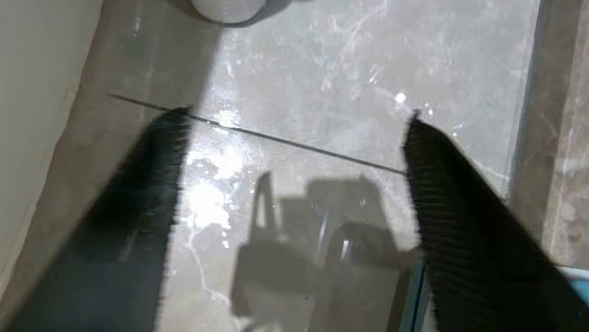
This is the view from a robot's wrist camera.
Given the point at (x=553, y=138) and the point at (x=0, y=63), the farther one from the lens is the point at (x=553, y=138).
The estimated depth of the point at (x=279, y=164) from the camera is 339 millimetres.
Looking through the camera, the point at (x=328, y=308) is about 332 millimetres away.
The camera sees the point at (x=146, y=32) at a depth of 343 millimetres.
